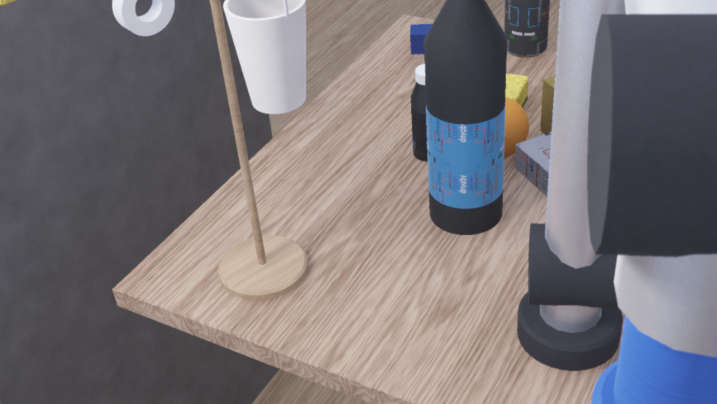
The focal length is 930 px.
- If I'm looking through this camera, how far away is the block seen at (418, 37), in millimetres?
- 1424 mm.
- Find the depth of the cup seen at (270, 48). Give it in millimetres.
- 793 mm.
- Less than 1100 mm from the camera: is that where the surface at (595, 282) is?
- Yes.
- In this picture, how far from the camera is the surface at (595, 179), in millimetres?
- 308 mm.
